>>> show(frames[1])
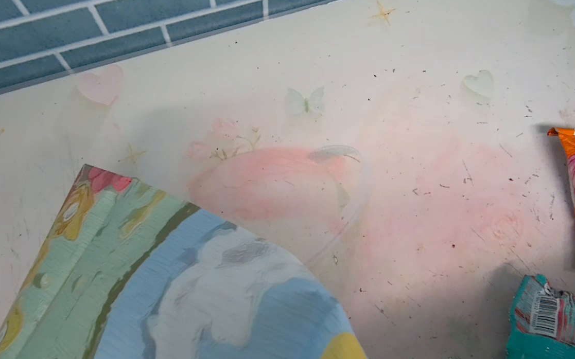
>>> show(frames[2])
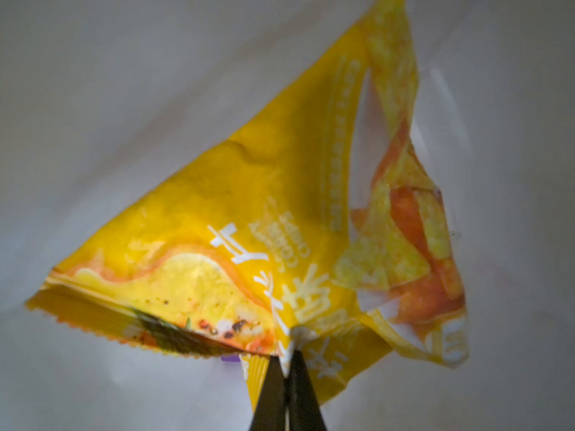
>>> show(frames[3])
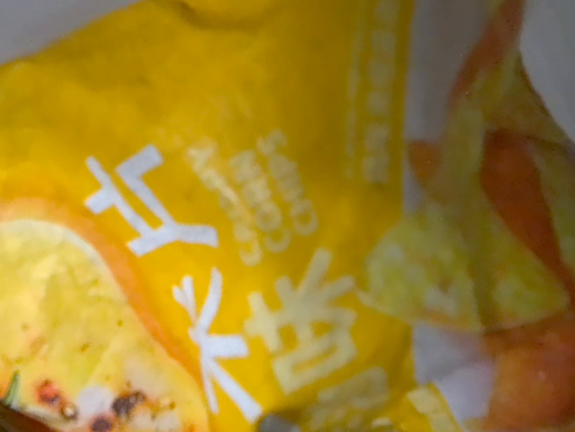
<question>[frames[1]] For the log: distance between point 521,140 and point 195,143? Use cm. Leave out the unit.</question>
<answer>35.1</answer>
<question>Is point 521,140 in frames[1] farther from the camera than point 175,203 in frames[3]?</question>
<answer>yes</answer>
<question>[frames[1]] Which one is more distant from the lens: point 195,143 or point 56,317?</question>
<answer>point 195,143</answer>
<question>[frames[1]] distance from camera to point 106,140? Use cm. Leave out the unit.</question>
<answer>38.5</answer>
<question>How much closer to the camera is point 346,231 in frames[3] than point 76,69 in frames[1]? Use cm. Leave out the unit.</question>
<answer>37.1</answer>
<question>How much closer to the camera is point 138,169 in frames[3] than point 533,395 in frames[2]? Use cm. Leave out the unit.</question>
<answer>13.0</answer>
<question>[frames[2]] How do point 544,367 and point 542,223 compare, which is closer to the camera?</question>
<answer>point 544,367</answer>
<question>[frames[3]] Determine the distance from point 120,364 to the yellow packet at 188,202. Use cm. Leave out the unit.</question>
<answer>2.3</answer>
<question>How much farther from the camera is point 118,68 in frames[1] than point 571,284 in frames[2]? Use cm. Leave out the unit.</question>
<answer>19.0</answer>
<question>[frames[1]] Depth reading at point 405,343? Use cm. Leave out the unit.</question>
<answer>30.3</answer>
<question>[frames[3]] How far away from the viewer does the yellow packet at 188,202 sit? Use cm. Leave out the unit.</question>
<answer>6.4</answer>
